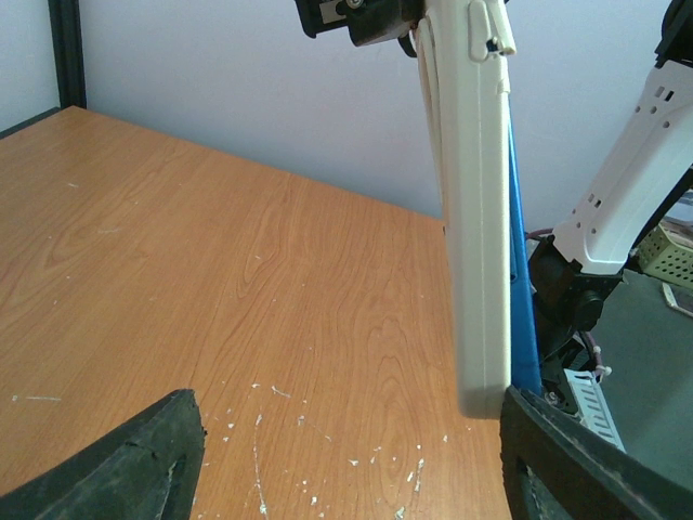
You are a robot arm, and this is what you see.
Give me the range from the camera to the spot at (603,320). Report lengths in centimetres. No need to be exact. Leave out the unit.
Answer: 65
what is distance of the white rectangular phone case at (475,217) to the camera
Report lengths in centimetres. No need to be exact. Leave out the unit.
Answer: 9
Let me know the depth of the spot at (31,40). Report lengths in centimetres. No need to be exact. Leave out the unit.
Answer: 62
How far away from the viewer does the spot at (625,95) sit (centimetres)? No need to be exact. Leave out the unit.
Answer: 65
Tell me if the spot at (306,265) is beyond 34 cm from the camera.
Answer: Yes.
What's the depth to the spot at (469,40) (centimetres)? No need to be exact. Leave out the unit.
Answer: 8
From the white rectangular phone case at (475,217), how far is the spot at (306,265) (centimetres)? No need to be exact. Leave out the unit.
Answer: 47
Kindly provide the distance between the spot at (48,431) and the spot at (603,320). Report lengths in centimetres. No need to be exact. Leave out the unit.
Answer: 71
